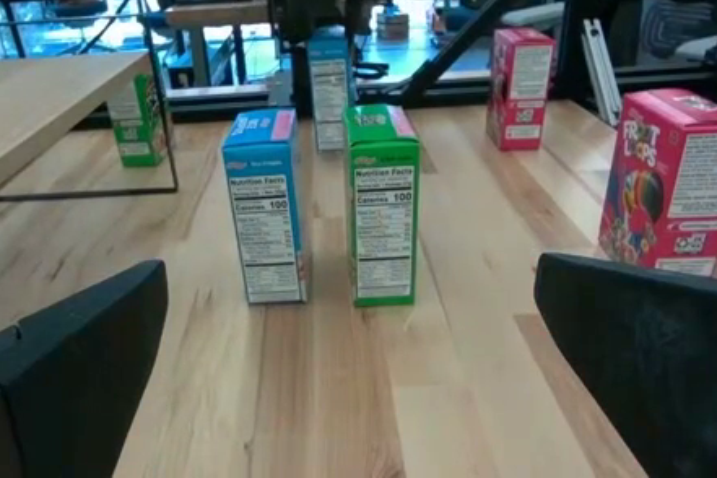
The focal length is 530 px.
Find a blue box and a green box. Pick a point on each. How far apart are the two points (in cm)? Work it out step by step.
Blue box: at (260, 143), depth ≈ 33.7 cm
Green box: at (381, 135), depth ≈ 33.3 cm
Gap in the image plane ≈ 7.6 cm
Depth gap = 33.7 - 33.3 = 0.4 cm
Distance = √(gap in the image plane² + depth gap²) = √(7.6² + 0.4²) = 7.6 cm
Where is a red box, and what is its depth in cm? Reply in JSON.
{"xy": [683, 145], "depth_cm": 31.9}
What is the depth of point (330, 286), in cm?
40.9
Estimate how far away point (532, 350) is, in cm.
33.6
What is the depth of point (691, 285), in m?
0.074
